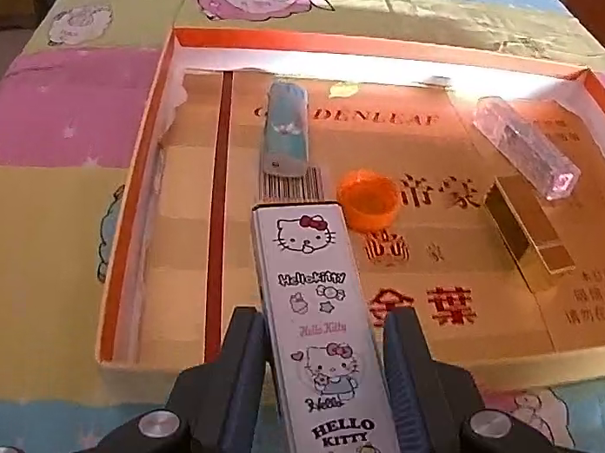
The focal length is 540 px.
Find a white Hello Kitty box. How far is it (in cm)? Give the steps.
Position in the image: (326, 343)
Edge pixels: (274, 357), (373, 340)
Size in the image = sqrt((373 - 274)^2 + (357 - 340)^2) = 100 px
Real size: about 2.3 cm
Distance = focal length * real size / size in the image = 540 * 2.3 / 100 = 12.4 cm
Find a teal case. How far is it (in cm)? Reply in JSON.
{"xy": [287, 128], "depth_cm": 27.5}
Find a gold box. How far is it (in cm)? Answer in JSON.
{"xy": [528, 234], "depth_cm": 24.1}
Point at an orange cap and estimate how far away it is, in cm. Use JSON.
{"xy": [369, 197], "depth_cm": 25.0}
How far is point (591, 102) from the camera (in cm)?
35.3
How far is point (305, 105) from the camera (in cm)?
30.2
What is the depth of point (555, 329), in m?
0.226
